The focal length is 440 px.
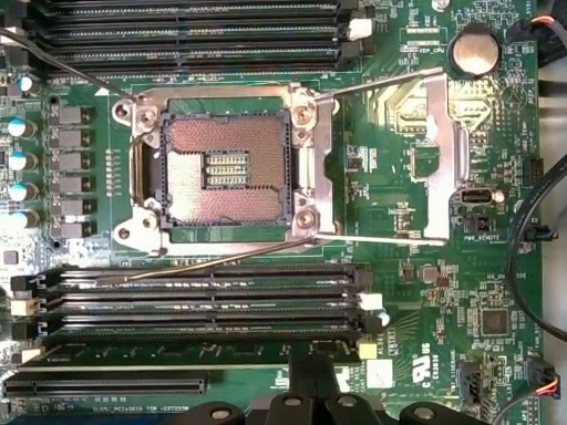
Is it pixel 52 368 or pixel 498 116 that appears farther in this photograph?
pixel 498 116

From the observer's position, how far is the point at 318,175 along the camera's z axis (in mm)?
189

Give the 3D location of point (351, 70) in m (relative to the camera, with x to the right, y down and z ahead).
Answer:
(0.031, -0.065, 0.198)

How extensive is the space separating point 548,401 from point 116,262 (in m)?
0.219

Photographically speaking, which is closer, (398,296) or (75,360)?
(75,360)

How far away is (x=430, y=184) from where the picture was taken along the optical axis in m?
0.153

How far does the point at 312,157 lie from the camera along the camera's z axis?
19.0cm

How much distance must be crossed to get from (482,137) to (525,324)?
0.290 ft

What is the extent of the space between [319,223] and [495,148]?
8.8 centimetres

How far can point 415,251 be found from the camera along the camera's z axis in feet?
0.657

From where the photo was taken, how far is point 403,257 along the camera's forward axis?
200 millimetres

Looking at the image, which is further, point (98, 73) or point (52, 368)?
point (98, 73)

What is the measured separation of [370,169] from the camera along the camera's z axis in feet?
0.655

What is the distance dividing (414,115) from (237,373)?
144 millimetres

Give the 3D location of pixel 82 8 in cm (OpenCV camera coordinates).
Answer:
(-9.2, -9.3, 19.5)

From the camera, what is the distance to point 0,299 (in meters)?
0.200

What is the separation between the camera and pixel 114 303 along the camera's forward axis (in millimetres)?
199

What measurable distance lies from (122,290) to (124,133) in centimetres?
7.2

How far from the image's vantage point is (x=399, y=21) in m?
0.198

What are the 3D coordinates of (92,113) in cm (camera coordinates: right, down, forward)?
(-8.8, -4.6, 19.8)

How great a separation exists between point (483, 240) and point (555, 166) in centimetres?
6.0
